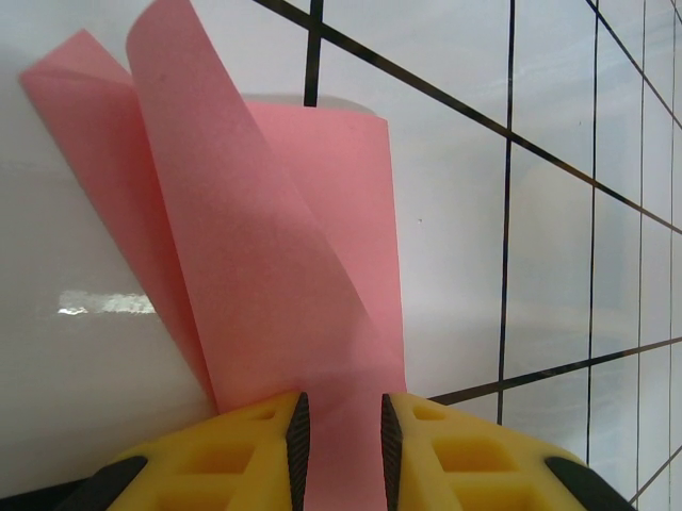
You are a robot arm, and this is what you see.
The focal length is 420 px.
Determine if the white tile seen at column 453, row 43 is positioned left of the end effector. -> No
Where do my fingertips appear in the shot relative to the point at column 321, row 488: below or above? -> Above
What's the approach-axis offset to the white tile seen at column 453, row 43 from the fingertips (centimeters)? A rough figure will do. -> ~9 cm
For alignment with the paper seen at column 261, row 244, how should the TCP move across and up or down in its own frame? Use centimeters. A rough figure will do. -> 2 cm to the left, 4 cm up
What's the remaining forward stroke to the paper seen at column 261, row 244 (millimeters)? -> ~12 mm
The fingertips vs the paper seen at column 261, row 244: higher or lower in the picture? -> Lower
